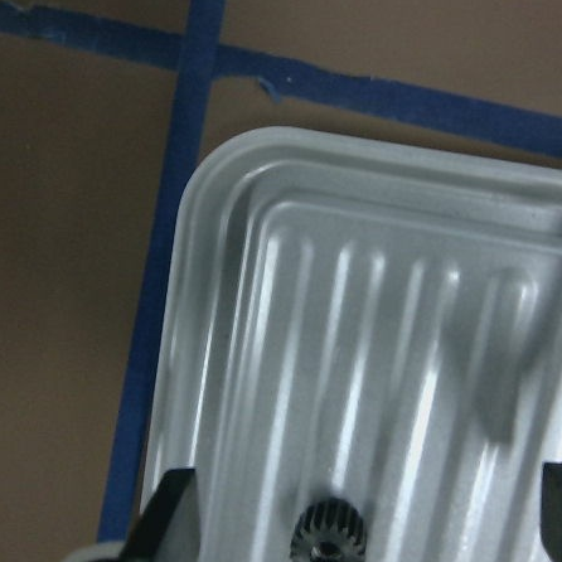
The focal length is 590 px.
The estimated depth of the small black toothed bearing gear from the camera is 7 inches.
